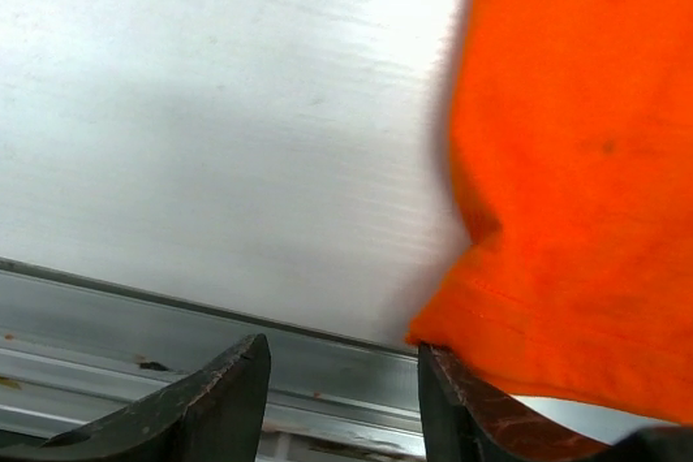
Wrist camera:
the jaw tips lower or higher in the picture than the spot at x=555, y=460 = higher
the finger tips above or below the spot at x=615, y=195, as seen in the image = below
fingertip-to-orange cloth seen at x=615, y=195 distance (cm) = 8.9
